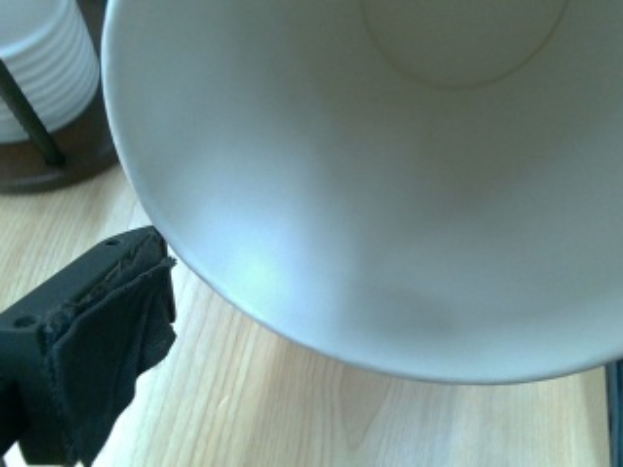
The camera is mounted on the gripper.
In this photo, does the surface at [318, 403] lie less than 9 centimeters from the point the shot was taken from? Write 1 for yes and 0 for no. 0
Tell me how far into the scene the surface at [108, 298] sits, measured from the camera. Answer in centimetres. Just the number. 7.2
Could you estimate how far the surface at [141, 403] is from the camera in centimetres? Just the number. 17.0
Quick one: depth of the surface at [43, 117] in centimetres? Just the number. 18.3
